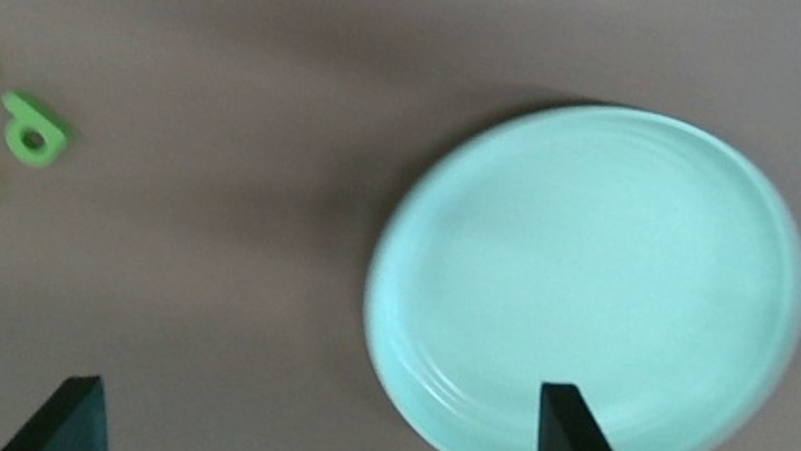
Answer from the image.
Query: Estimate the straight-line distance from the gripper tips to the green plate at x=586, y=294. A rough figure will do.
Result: 23cm.
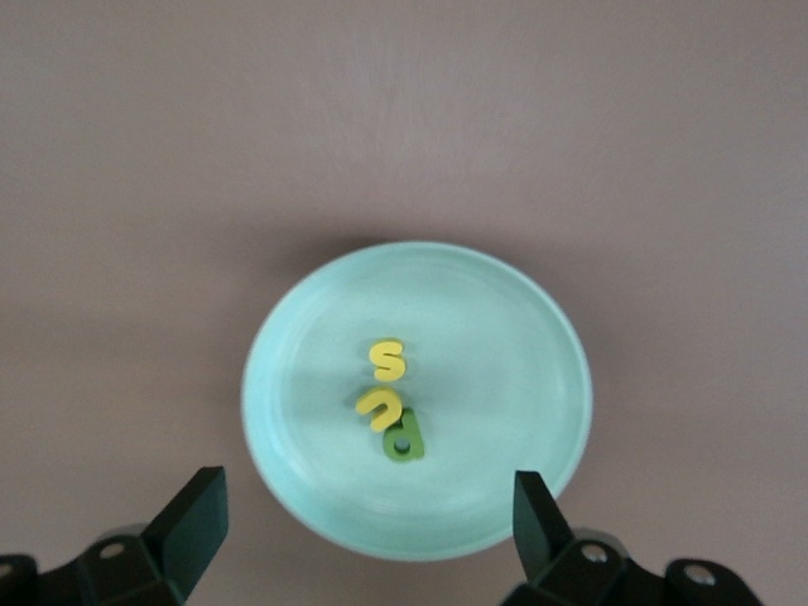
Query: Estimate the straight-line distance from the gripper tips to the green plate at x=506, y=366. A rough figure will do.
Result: 15cm.
